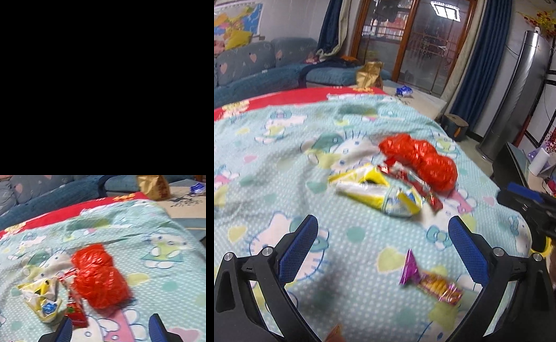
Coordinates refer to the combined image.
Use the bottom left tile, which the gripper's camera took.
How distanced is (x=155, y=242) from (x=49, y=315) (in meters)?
0.22

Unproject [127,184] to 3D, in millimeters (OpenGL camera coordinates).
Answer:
(252, 801, -1679)

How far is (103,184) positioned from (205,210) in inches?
60.15

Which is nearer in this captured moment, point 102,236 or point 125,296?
point 125,296

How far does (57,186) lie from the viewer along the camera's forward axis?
7.878ft

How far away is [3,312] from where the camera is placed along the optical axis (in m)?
0.25

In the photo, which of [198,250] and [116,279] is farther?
[198,250]

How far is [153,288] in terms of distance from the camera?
0.750 feet

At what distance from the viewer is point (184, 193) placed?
104.2cm

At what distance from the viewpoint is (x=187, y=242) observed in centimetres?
28.9

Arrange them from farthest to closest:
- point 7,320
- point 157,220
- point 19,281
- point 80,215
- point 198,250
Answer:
point 80,215, point 157,220, point 19,281, point 198,250, point 7,320

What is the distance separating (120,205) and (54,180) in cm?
227.6

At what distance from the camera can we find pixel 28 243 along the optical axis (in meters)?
0.45

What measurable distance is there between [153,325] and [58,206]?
77.97 inches

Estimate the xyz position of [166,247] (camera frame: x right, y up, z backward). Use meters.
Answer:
(0.112, 0.022, -0.285)

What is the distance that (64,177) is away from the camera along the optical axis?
244.4cm

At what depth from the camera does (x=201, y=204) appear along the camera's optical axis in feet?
2.74

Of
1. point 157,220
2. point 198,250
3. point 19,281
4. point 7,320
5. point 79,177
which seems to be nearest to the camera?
point 7,320

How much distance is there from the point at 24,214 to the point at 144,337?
1.97 metres

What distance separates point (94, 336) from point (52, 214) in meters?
0.57

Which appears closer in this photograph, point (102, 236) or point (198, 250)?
point (198, 250)

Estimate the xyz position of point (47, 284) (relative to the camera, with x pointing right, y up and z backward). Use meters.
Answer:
(-0.089, -0.040, -0.257)

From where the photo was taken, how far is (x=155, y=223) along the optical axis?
13.82 inches
